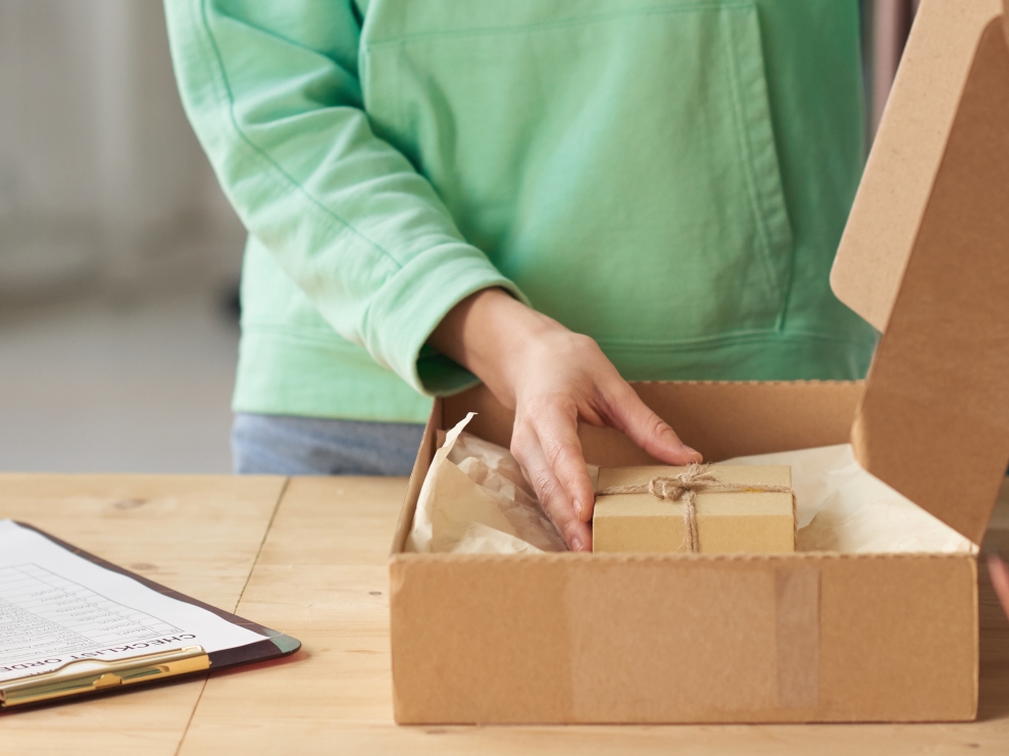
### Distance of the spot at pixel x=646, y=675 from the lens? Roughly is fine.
Depth: 123 centimeters.

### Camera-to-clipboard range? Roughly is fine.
About 128 centimeters from the camera.

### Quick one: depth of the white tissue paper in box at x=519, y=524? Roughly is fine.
I'd say 135 centimeters.

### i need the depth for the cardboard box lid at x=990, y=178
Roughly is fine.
Around 128 centimeters.

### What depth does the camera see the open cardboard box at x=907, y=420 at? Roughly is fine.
132 centimeters, roughly.

